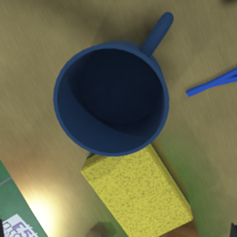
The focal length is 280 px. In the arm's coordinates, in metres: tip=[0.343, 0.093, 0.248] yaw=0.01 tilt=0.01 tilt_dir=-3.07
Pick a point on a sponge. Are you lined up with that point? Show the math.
Sponge: at (139, 191)
Spot straight below the gripper: (136, 107)
Error right in the image ≈ 0.004 m
Error up in the image ≈ -0.083 m
Image right, in the arm's axes = (cos(yaw), sin(yaw)) = (cos(0.01), sin(0.01)) = (1.000, 0.010)
Image up, in the arm's axes = (-sin(yaw), cos(yaw)) = (-0.010, 1.000)
Move = error right × image right + error up × image up = 0.004 × (1.000, 0.010) + (-0.083) × (-0.010, 1.000) = (0.005, -0.083) m
New position = tip + move = (0.343, 0.093) + (0.005, -0.083) = (0.348, 0.010) m
Distance to move = √(0.005² + (-0.083)²) = 0.083 m
Lined up (within 0.02 m)? 0.083 ≥ 0.02, so no
